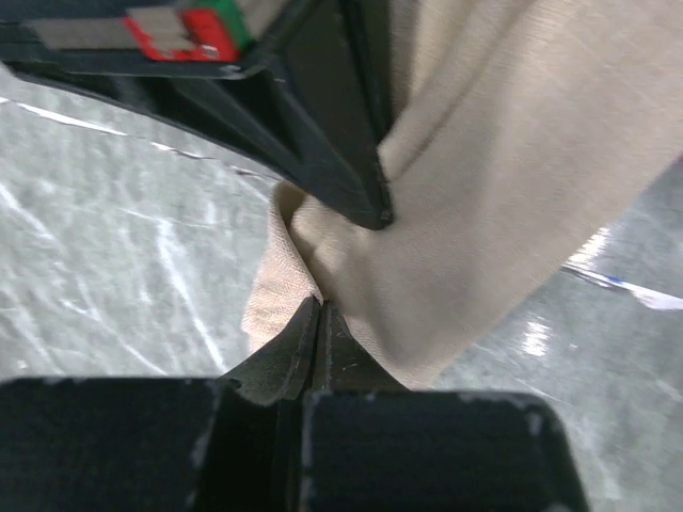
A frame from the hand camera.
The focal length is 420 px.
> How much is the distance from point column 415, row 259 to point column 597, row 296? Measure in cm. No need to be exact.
Approx. 7 cm
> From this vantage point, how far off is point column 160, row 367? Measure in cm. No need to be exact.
Approx. 23 cm
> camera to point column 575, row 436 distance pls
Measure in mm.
Approx. 161 mm
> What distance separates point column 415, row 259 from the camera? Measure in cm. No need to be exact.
Approx. 13 cm
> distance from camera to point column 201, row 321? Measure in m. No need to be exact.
Approx. 0.21 m
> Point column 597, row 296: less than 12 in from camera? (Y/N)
Y
